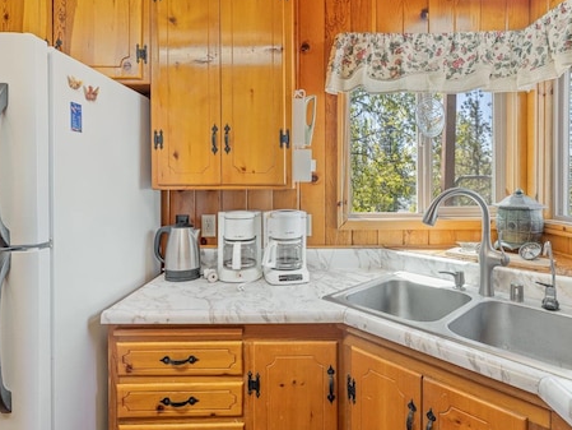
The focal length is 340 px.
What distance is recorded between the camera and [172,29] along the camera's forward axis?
58.1 inches

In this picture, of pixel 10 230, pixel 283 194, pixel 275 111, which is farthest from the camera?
pixel 283 194

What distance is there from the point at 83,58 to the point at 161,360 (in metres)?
1.29

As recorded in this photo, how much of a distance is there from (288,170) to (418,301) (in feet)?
2.72

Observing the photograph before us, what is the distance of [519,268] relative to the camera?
134 centimetres

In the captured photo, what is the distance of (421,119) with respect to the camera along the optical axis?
5.86ft

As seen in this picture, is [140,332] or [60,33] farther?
[60,33]

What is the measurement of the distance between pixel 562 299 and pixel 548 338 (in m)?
0.16

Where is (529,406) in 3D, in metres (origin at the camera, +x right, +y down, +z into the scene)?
(0.59, 0.46, 0.82)

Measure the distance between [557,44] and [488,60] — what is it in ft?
1.04

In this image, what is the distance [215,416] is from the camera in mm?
1271

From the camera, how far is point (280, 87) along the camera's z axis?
1.47 metres

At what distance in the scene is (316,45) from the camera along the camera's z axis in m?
1.75

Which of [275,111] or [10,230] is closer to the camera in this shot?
[10,230]

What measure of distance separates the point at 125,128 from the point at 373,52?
1225 mm

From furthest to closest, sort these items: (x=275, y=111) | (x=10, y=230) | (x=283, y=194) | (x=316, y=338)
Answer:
(x=283, y=194) > (x=275, y=111) > (x=316, y=338) > (x=10, y=230)

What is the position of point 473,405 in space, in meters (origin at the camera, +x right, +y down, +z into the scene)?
(0.51, 0.51, 0.92)

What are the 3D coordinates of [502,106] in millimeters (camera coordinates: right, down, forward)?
(1193, -596, 1763)

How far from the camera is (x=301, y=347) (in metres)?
1.25

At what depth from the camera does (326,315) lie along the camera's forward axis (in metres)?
1.23

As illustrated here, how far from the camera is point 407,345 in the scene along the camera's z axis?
40.7 inches

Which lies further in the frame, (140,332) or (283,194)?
(283,194)

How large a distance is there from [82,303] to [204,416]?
1.89 feet
